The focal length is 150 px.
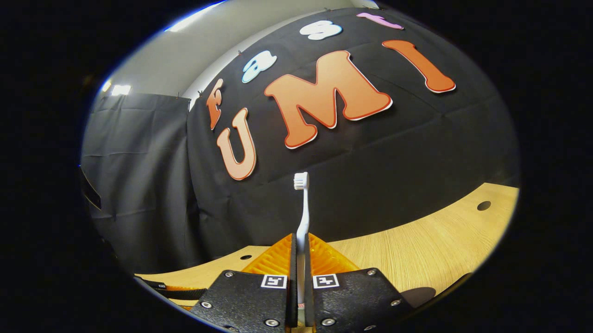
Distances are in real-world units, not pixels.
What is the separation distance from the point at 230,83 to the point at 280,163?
0.633 metres

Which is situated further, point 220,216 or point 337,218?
point 220,216

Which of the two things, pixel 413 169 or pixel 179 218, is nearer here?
pixel 413 169

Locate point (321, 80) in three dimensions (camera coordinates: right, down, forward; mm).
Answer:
(70, -315, 375)

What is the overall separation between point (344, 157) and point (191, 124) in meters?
1.118

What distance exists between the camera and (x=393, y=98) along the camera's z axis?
0.288 meters

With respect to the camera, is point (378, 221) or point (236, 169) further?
point (236, 169)

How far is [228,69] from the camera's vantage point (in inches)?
25.75

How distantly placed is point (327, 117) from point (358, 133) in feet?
0.336

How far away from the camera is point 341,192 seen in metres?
0.406

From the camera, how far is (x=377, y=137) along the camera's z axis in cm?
33.4

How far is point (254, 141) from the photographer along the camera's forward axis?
21.83 inches

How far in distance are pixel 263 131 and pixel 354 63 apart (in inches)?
16.46

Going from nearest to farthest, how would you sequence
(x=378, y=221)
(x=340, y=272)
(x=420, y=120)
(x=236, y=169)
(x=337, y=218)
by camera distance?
(x=340, y=272) → (x=420, y=120) → (x=378, y=221) → (x=337, y=218) → (x=236, y=169)

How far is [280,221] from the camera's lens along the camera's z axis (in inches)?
20.88

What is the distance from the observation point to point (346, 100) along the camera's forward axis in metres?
0.352

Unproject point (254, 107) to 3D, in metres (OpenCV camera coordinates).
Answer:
(-0.179, -0.292, 0.537)

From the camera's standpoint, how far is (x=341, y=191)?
406 mm

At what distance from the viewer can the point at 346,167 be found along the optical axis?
0.390 meters

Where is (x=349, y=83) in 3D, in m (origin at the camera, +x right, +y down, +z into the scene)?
(0.143, -0.282, 0.335)

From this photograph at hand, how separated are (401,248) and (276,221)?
44.1cm

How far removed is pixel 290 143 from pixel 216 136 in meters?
0.507

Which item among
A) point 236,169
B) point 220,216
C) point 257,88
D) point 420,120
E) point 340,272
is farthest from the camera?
point 220,216
